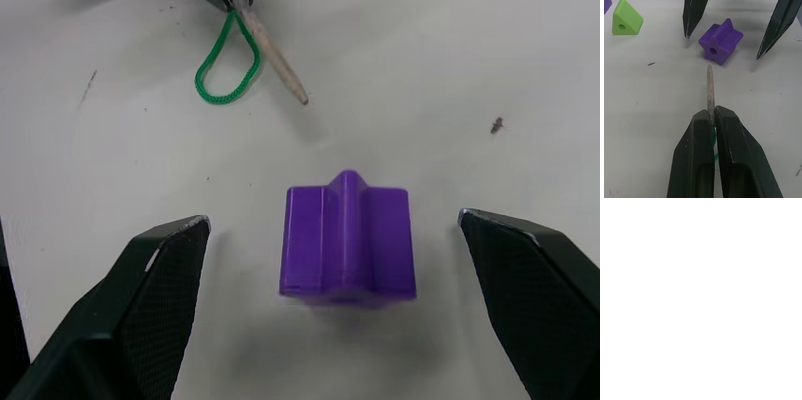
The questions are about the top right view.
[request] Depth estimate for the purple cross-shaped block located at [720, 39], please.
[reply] 0.144 m
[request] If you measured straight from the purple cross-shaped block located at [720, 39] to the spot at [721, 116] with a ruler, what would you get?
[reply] 0.088 m
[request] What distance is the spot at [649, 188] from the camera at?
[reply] 0.106 m
